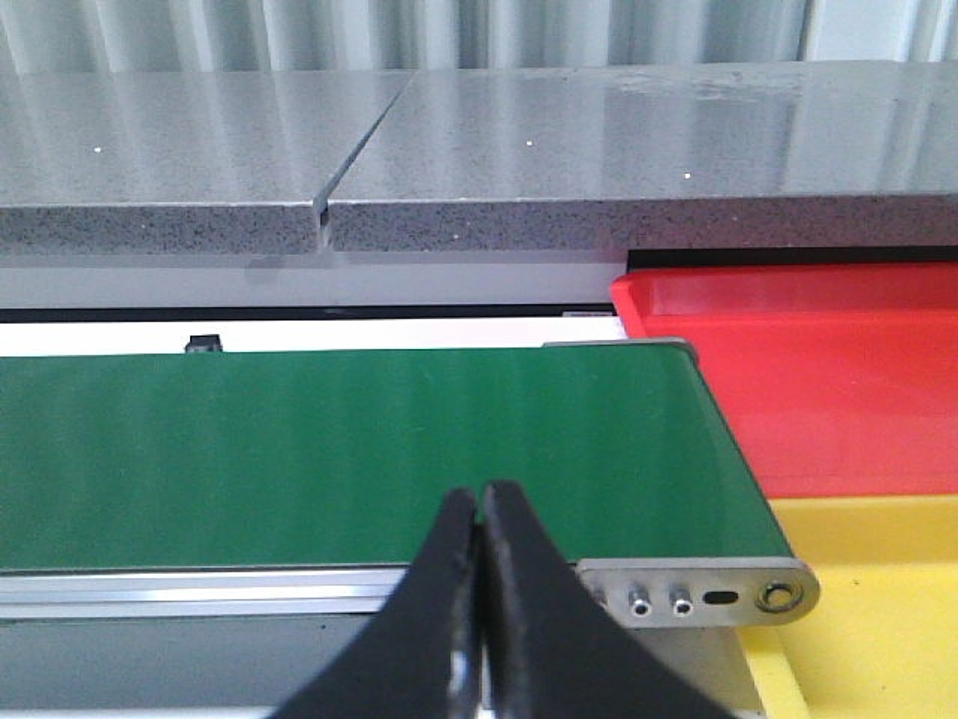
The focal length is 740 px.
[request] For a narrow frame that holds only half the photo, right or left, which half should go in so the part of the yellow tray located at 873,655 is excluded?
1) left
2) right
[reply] 1
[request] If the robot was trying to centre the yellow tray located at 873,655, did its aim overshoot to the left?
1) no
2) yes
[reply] 2
